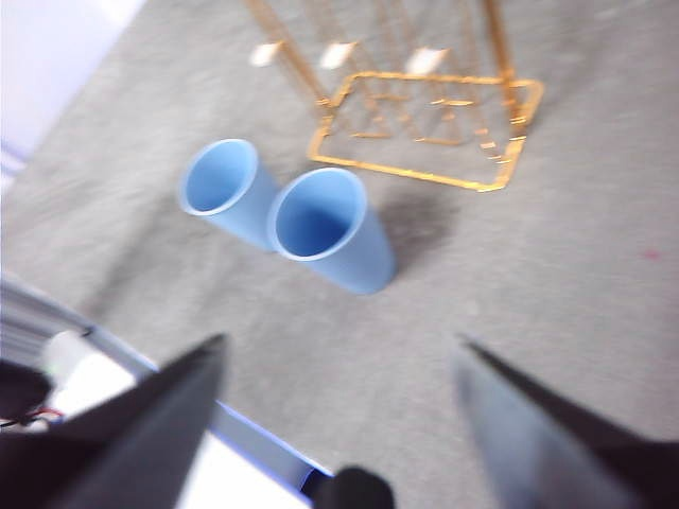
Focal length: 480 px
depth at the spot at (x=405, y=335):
16.2 in.
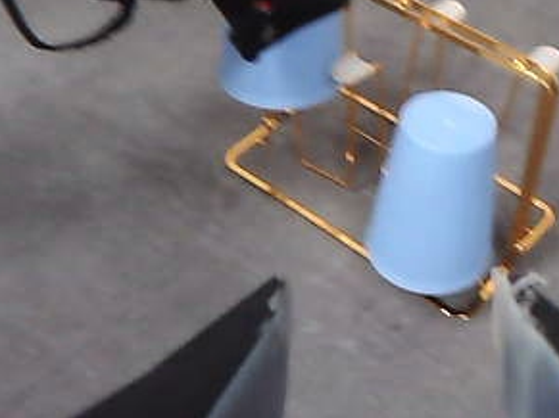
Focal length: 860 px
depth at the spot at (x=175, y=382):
3.8 in.
